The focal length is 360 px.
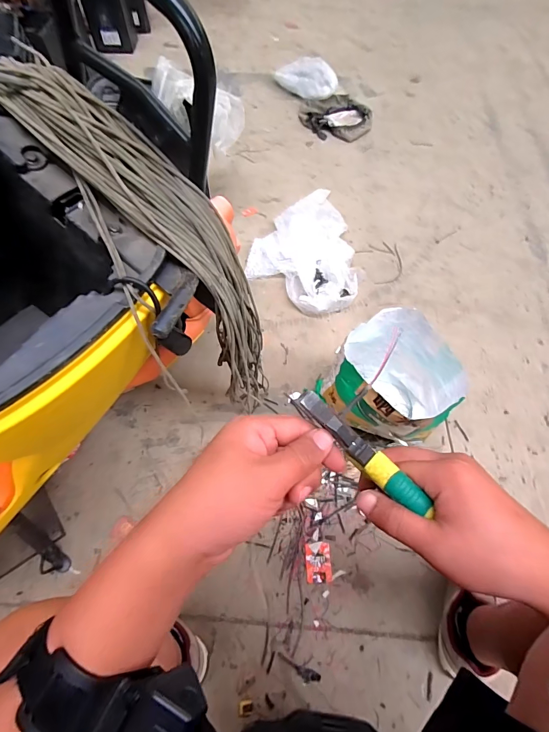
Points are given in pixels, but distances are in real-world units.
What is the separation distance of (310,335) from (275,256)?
0.897ft

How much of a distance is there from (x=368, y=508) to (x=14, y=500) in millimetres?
569

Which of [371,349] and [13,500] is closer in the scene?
[13,500]

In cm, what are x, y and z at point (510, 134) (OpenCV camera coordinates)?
(97.6, -95.9, 150.3)

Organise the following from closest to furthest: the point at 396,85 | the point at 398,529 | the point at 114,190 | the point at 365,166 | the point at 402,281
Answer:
the point at 398,529
the point at 114,190
the point at 402,281
the point at 365,166
the point at 396,85

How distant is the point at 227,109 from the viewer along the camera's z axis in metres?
1.000

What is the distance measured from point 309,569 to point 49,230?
72.2 centimetres

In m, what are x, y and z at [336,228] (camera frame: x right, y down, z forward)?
(0.200, -0.447, 1.178)

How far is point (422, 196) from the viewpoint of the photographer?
1338 millimetres

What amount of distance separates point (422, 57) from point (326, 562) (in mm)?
2399

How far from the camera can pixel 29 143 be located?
37.6cm

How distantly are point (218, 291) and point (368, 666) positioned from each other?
0.717m

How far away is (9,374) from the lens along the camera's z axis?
32.9 centimetres

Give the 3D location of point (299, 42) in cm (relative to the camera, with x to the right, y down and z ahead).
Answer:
(13.4, -174.8, 196.0)

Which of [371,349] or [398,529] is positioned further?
[371,349]

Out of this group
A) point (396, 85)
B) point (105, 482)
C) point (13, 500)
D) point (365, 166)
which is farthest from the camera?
point (396, 85)

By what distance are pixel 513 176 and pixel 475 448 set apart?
1141mm

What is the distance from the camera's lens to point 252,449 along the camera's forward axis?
237 mm

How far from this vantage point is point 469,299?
1085mm

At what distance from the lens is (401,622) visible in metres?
0.695

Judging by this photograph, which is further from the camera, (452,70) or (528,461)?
(452,70)

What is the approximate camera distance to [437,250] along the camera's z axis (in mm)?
1189

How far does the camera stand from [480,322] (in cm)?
104.8
